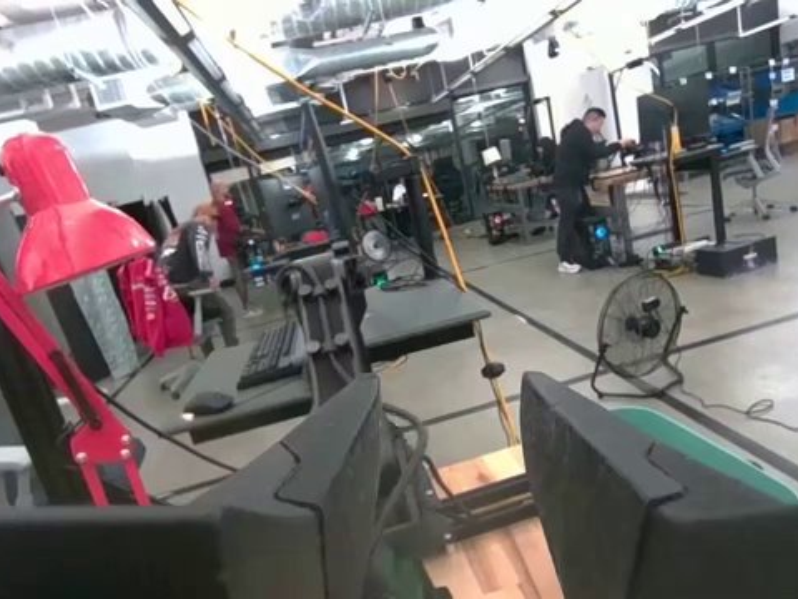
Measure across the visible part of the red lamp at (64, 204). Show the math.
Real size ≈ 13.1 cm
Edge pixels: (39, 135), (88, 271)
Size in the image = √((88 - 39)² + (271 - 135)²) = 145 px
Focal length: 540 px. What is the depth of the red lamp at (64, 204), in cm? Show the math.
Depth = focal length · real size / size in the image = 540 · 13.1 / 145 = 48.8 cm
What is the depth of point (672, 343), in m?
2.80
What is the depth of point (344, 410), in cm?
8.6
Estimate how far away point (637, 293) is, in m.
2.76
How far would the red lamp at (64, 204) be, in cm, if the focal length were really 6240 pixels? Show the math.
Depth = focal length · real size / size in the image = 6240 · 13.1 / 145 = 563.8 cm
